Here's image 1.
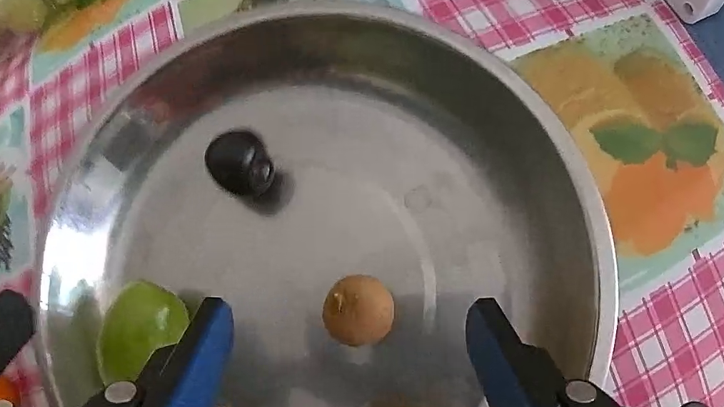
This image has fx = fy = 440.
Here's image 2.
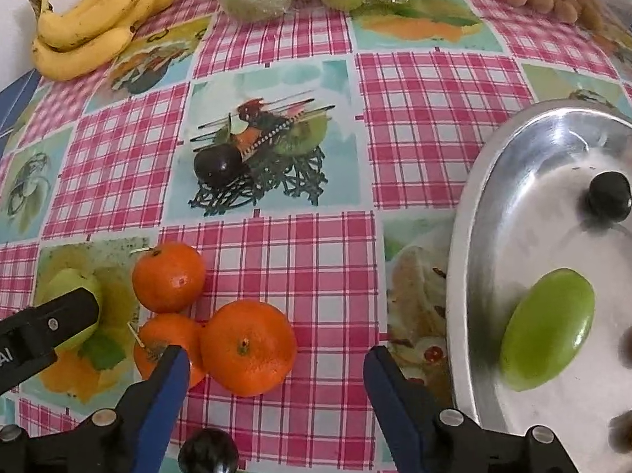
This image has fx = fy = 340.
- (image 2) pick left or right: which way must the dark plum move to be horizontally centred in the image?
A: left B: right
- B
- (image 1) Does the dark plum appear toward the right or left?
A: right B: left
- B
